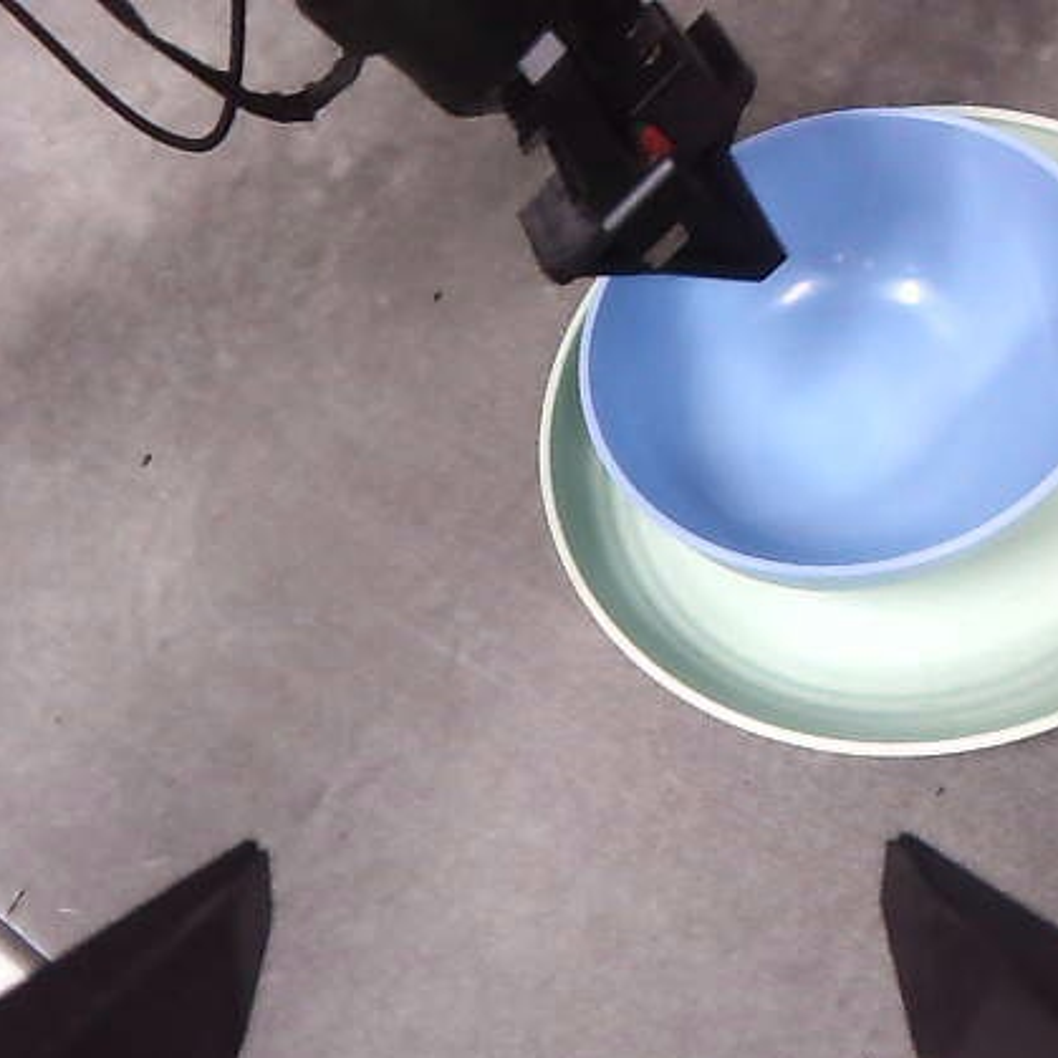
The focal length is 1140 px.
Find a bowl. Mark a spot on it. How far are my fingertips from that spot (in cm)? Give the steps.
Where the fingertips would meet: at (584, 875), depth: about 12.3 cm
Bowl: at (857, 354), depth: about 35.4 cm
Forward = object depth - fingertip depth = 35.4 - 12.3 = 23.1 cm
Right of the fingertips: about 8.6 cm
Down from the fingertips: about -10.7 cm
Straight-line distance = sqrt(forward^2 + right^2 + down^2) = sqrt(23.1^2 + 8.6^2 + (-10.7)^2) = 26.9 cm
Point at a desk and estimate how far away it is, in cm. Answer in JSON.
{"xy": [253, 508], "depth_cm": 39.6}
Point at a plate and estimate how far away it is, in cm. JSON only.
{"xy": [963, 645], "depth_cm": 31.2}
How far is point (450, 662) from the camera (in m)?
0.35
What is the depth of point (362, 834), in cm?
34.3
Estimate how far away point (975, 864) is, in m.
0.29
